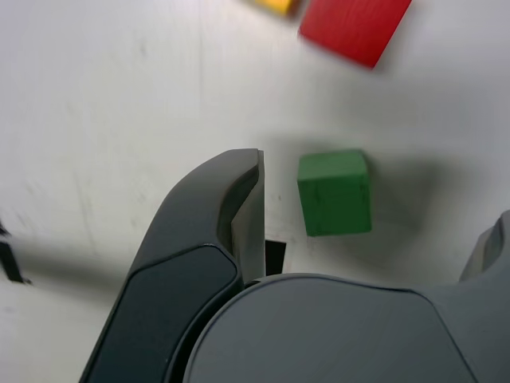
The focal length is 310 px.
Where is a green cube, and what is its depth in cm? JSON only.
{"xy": [336, 193], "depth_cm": 16.6}
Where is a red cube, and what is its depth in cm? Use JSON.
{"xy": [356, 25], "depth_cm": 13.7}
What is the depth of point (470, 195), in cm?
19.8
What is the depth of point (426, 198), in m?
0.205
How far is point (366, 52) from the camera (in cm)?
14.2
